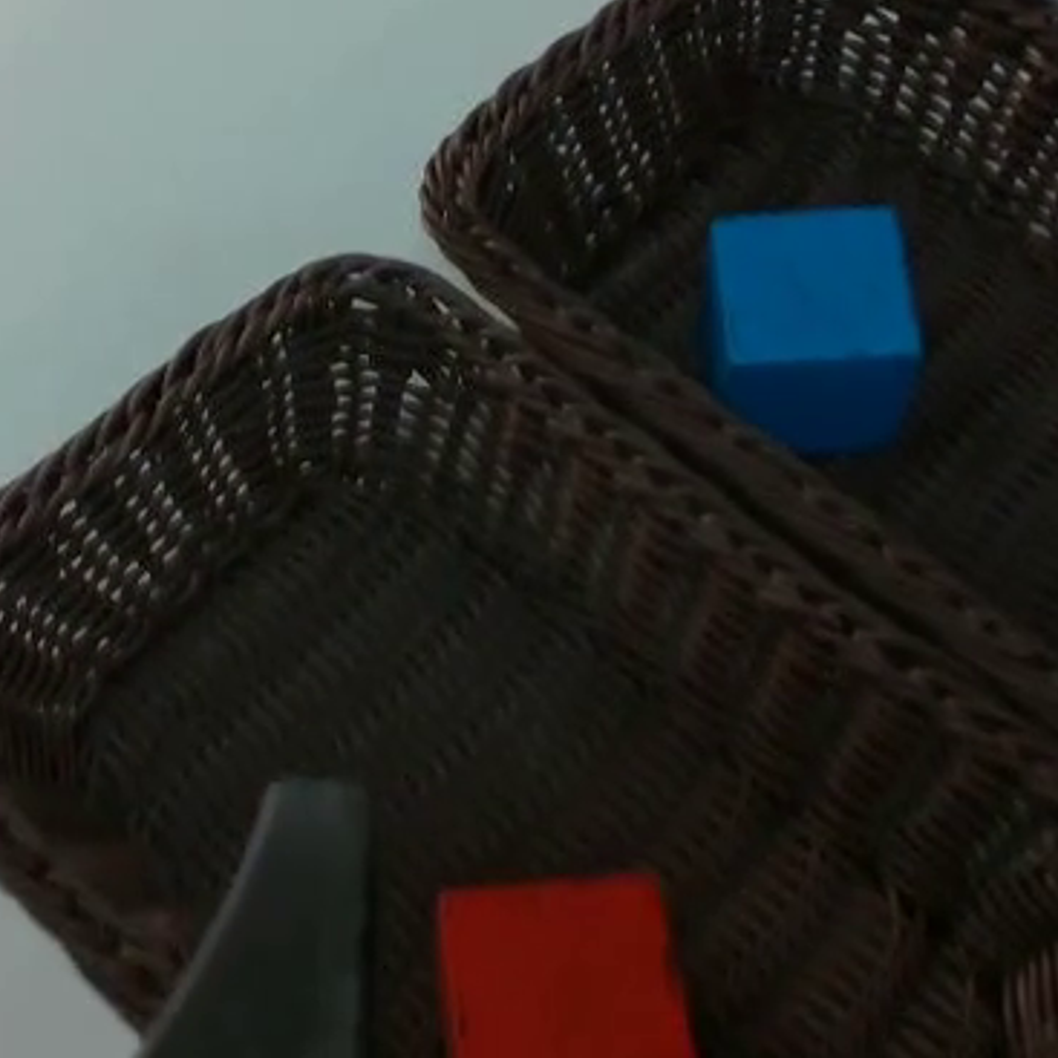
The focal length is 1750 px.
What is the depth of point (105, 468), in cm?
46.3
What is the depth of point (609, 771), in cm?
46.3
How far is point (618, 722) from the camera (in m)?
0.47
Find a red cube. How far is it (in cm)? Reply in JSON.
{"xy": [557, 975], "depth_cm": 38.5}
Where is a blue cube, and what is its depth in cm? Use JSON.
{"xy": [808, 324], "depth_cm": 47.1}
